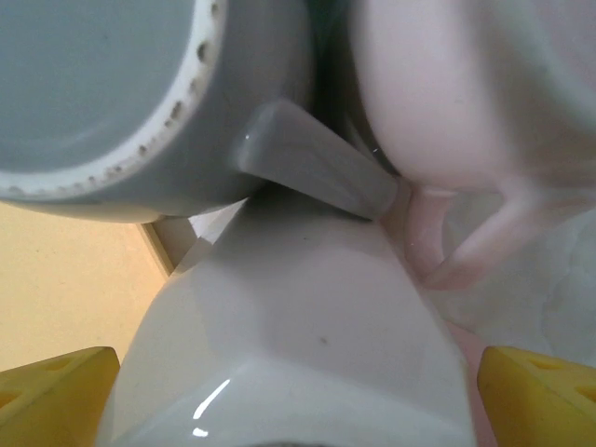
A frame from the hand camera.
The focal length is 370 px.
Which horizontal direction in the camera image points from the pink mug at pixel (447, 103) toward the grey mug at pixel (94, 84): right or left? Left.
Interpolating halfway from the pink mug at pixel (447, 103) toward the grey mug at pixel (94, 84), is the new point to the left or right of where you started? Left.
